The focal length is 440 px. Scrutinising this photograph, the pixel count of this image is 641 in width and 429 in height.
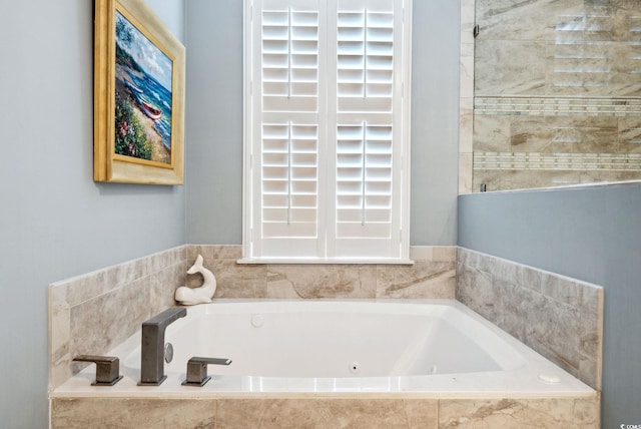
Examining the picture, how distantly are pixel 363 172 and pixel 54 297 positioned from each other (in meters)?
1.64

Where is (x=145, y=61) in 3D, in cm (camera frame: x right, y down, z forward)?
(-73, -64, 183)

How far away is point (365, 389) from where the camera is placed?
4.17 ft

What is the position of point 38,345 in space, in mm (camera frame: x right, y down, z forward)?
(-770, 357, 1189)

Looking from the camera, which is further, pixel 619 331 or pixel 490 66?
pixel 490 66

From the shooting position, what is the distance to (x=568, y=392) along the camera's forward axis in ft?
4.17

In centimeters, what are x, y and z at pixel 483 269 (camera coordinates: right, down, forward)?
(79, 27, 212)

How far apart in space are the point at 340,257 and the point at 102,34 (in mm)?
1582

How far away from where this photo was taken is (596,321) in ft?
4.22

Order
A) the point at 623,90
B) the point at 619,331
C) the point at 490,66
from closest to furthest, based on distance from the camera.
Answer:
1. the point at 619,331
2. the point at 623,90
3. the point at 490,66

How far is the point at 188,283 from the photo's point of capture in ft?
8.16

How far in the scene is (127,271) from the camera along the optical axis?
1.75 metres

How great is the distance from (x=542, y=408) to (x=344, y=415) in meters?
0.57

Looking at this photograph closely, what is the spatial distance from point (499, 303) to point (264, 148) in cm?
145

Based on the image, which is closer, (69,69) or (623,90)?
(69,69)

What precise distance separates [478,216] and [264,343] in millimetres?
1274

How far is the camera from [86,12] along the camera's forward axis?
1.44 m

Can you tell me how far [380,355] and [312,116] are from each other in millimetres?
1344

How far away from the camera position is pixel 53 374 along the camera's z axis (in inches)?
48.9

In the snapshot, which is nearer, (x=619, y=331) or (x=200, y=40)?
(x=619, y=331)

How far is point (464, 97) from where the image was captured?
2.52 m

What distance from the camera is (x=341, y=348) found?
227cm

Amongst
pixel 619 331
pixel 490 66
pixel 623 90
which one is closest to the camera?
pixel 619 331
